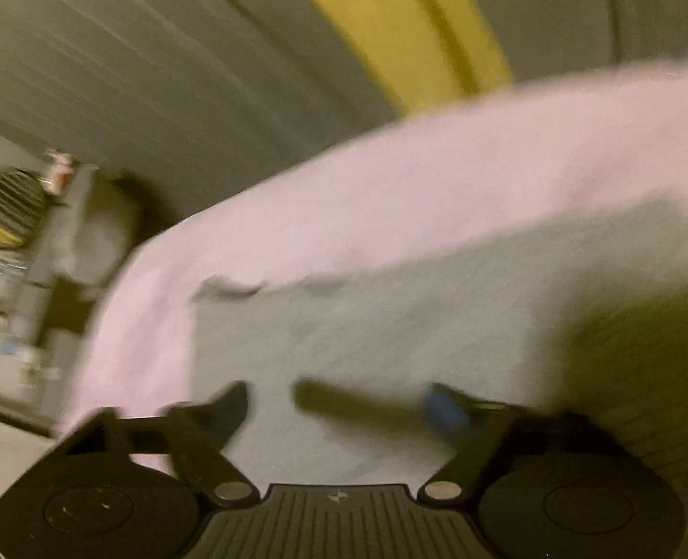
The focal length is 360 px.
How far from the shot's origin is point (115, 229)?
4.551ft

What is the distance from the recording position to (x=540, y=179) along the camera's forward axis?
0.219m

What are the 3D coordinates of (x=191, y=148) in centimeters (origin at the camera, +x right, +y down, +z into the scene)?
(-58.0, -51.2, 121.0)

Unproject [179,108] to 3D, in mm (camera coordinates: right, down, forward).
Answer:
(-567, -607, 1044)

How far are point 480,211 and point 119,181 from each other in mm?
1715

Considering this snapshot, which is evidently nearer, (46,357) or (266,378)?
(266,378)

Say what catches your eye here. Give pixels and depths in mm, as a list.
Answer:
- grey pants (405,315): 162 mm

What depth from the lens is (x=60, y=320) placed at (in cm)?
129.1

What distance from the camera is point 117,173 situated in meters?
1.365

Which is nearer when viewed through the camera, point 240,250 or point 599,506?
point 599,506

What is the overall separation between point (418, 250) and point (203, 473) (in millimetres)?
219

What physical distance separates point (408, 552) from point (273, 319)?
177 mm

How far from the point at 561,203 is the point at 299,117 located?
3.312ft

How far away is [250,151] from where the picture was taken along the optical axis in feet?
3.946

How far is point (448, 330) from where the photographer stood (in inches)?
5.82

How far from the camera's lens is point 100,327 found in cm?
56.5

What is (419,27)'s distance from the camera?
0.714 metres

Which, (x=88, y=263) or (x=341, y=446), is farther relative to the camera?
(x=88, y=263)
